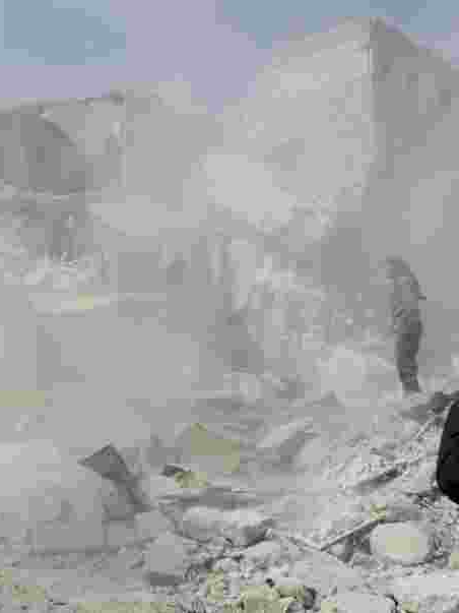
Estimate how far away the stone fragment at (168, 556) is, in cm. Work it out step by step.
Opposite edges: (168, 534), (168, 585)
Real span: about 30.5 cm
Span in the image = 585 - 534 = 51 px
Focal length: about 770 px
Depth = focal length * real span / span in the image = 770 * 30.5 / 51 = 460.5 cm
